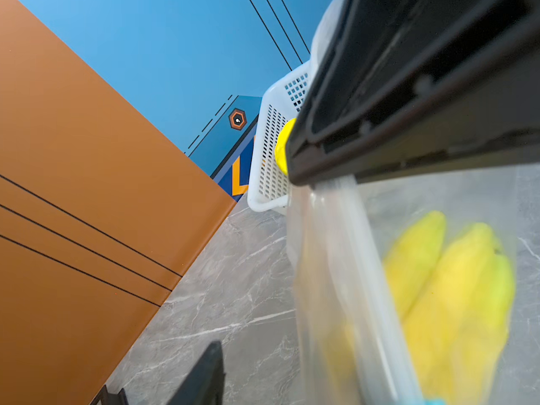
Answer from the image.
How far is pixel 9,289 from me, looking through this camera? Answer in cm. ~49.8 cm
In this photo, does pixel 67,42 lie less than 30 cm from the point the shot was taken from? no
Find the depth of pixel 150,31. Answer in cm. ~51.6 cm
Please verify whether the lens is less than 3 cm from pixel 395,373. no
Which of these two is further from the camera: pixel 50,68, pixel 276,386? pixel 50,68
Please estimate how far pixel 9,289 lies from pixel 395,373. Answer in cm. ~63.1 cm
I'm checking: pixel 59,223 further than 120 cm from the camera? no
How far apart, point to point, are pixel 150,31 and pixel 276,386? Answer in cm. ~57.5 cm
